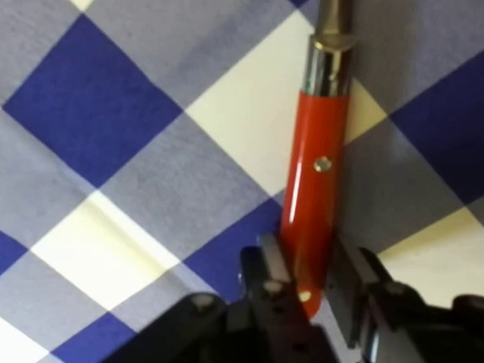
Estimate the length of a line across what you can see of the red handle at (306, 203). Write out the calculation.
Actual span ≈ 1.6 cm
Edges: (284, 200), (335, 207)
Apparent span = √((335 − 284)² + (207 − 200)²) = 51 px
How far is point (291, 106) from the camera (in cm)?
14.9
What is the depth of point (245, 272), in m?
0.148
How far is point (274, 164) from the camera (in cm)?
16.0
